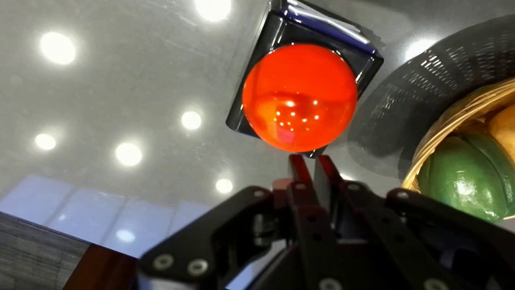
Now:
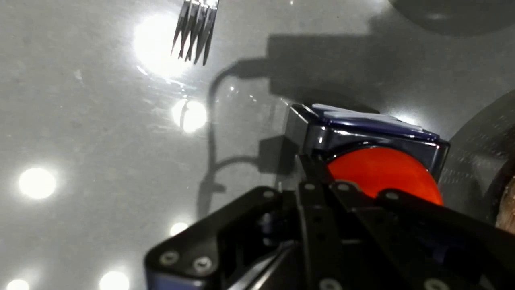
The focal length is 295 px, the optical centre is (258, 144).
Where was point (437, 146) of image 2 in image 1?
[372, 59]
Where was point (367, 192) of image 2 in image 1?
moved
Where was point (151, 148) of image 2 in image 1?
[141, 21]
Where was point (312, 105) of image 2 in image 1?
[286, 5]
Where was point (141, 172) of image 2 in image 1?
[131, 41]
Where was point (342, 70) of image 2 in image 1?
out of view
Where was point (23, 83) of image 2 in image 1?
out of view
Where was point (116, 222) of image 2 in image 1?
[111, 82]
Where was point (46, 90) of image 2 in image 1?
out of view
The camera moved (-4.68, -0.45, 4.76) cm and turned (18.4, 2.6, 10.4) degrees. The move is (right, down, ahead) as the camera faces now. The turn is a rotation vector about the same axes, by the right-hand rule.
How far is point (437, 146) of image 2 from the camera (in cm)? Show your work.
Match in image 1: (372, 59)
Lens distortion: small
Without the rotation = (372, 59) rotated by (-18.4, -2.6, -10.4) degrees = (344, 139)
Parallax in x = 344 - 437 = -93 px
Pixels from centre = 344 - 258 = 86 px
Depth = (focal length * move right - pixels from centre * move ahead) / parallax = (295 * (-4.68) - 86 * 4.76) / (-93) = (-1380.6 - 409.36) / (-93) = -1789.96 / (-93) = 19.2 cm
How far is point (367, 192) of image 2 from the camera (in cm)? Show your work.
Match in image 1: it moved, so can't triangulate
Depth ~ 15.9 cm
